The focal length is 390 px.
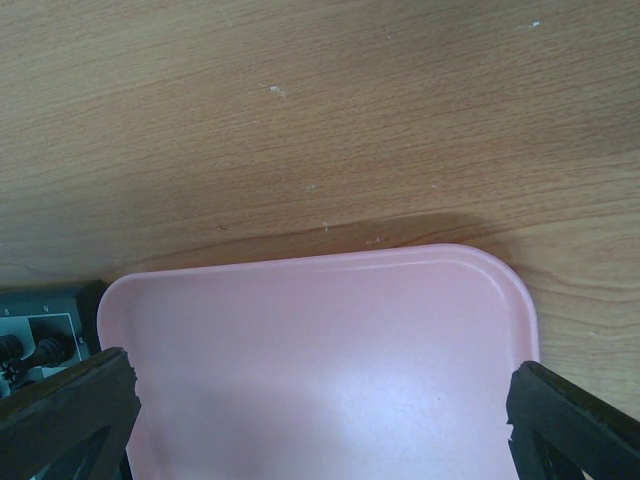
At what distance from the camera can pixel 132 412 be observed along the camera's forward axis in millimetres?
91

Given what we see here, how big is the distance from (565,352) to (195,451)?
8.02 inches

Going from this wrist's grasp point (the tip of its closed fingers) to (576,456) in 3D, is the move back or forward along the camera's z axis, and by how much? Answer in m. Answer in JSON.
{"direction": "back", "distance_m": 0.028}

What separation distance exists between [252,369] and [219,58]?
0.157m

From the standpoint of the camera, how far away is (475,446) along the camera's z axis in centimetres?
18.1

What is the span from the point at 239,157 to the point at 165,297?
89 mm

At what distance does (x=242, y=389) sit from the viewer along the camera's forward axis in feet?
0.696

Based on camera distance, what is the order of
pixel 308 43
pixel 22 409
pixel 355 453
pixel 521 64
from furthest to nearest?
pixel 355 453 > pixel 308 43 > pixel 521 64 > pixel 22 409

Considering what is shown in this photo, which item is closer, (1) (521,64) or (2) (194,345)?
(1) (521,64)

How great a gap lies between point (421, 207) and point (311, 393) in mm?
109

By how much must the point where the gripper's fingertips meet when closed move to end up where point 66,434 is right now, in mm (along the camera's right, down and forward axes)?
(-46, 1, -26)

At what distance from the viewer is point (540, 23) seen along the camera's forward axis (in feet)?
0.481

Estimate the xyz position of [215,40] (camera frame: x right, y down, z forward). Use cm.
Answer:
(-5.0, -9.4, 18.4)

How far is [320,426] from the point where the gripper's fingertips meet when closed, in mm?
125

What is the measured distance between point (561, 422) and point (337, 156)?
0.133 metres

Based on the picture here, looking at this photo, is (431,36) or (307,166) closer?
(431,36)

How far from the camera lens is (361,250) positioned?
0.182m

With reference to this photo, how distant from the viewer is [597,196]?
0.496ft

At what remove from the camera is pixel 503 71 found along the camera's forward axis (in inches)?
6.02

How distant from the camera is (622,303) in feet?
0.510

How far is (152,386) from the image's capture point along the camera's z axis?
22.9 centimetres

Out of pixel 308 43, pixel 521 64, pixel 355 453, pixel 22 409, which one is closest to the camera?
pixel 22 409

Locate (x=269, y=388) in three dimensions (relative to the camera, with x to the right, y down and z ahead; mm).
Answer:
(-27, 79, 207)

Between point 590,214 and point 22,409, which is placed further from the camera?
point 590,214

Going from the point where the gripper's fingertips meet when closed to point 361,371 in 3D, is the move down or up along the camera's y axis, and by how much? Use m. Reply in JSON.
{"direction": "down", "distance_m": 0.031}

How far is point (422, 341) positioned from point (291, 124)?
4.60 inches

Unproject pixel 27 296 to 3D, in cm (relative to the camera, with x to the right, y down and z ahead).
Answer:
(-17.2, 3.4, 22.7)
